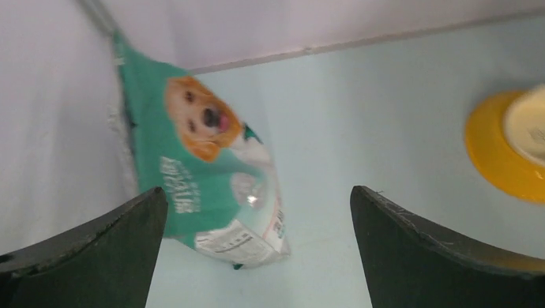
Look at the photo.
**Can you tell how far the surface at [313, 285] is from the camera?**
54.4 cm

**Do you think the surface at [253, 93] or the surface at [43, 99] is closer to the camera?**
the surface at [43, 99]

**I'm trying to figure out if the surface at [406, 63] or the surface at [13, 131] is closer to the camera. Which?**
the surface at [13, 131]

**From the camera, how far is the surface at [474, 218]?**
55.7 cm

**camera to the surface at [16, 40] distance pls**
42.9 cm

